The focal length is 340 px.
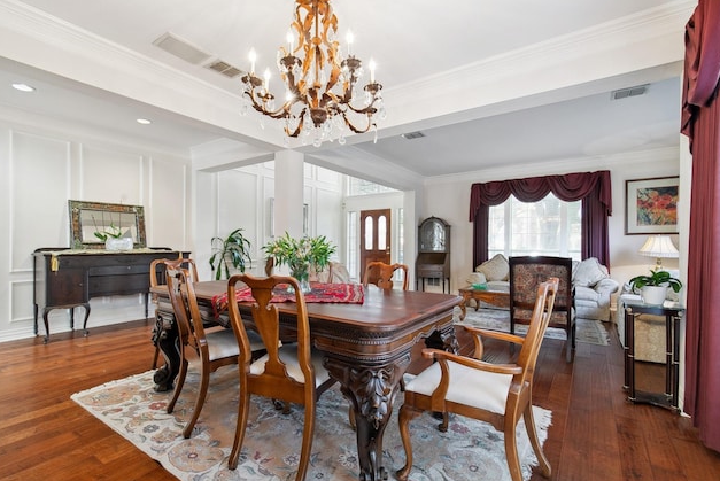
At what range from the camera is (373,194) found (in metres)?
8.60

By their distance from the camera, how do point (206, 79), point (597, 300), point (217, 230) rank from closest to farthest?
point (206, 79)
point (597, 300)
point (217, 230)

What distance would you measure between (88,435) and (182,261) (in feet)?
4.37

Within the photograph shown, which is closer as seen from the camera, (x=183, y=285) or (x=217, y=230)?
(x=183, y=285)

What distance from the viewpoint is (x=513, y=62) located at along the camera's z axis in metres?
2.73

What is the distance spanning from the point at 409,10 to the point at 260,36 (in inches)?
42.8

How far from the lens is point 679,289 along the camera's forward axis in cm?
239

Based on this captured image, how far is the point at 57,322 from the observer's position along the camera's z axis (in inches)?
166

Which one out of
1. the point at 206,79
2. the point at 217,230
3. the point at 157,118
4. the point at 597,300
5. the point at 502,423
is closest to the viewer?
the point at 502,423

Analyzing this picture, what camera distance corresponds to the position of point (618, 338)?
4.18 metres

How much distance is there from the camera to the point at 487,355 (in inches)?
137

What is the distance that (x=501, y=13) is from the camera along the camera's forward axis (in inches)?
88.4

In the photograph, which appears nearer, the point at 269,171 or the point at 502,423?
the point at 502,423

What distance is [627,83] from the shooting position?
2.49 metres

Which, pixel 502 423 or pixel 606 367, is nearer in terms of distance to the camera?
pixel 502 423

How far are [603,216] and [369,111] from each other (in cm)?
540

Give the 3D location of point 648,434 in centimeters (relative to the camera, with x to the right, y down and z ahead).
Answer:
(171, 116, 205)

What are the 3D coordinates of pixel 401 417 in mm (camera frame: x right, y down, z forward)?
(203, 873, 1688)

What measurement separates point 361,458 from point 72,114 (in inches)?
191

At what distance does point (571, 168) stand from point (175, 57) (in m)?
6.25

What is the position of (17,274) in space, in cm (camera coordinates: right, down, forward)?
(-399, 40, 394)

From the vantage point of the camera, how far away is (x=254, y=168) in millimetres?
6401

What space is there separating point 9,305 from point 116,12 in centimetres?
368
